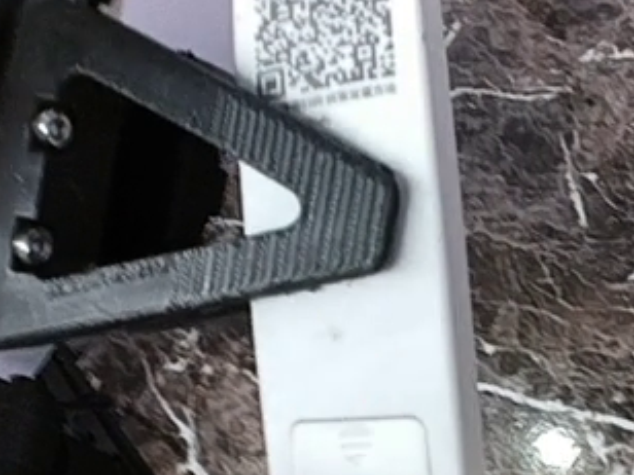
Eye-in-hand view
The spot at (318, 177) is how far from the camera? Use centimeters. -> Approx. 11.2 cm
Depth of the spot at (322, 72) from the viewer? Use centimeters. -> Approx. 11.9 cm
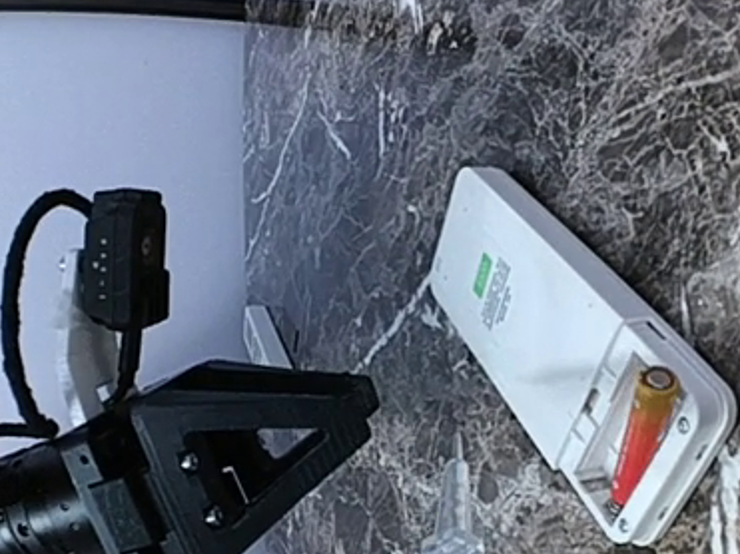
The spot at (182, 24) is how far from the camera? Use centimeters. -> Approx. 86.5 cm
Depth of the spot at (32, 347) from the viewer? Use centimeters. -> Approx. 70.1 cm
